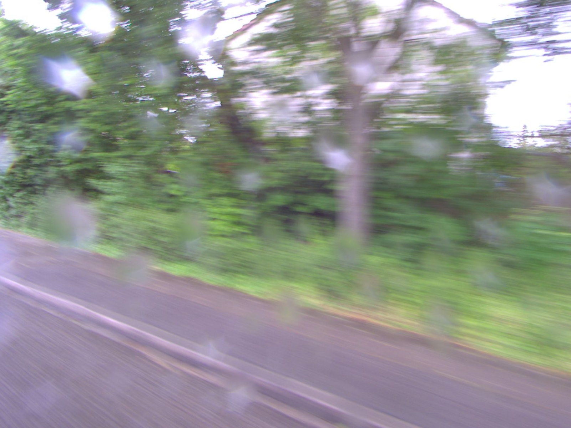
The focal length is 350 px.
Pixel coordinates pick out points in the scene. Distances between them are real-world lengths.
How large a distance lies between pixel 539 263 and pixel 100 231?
28.5 ft

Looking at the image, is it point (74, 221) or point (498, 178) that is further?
point (74, 221)

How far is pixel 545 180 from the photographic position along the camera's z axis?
231 inches

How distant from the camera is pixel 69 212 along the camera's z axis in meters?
8.70

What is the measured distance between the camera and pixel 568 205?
6658 mm

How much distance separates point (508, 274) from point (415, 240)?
5.69 feet

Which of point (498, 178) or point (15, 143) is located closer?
point (498, 178)

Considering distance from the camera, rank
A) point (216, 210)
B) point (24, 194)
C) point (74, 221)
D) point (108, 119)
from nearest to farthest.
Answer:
point (216, 210), point (74, 221), point (108, 119), point (24, 194)

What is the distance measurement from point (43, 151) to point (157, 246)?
494 cm

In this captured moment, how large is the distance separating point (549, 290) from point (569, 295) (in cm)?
76

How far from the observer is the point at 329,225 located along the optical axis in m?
7.63

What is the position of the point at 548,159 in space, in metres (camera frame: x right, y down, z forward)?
(5.83, -1.17, 7.45)

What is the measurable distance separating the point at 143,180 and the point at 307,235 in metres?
4.64

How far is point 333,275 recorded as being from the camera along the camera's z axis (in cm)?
546

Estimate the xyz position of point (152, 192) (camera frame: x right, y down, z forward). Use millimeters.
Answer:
(-3156, -497, 8639)

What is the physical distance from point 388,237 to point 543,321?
3176 mm

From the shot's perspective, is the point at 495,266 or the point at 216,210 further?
the point at 216,210

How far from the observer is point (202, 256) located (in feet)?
21.6

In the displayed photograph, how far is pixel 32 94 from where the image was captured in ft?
31.4

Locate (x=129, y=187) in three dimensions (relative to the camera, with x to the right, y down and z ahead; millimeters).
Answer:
(-4139, -670, 9704)

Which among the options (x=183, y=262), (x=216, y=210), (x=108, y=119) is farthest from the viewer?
(x=108, y=119)

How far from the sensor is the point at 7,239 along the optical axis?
8778 mm

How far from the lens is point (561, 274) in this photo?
485cm
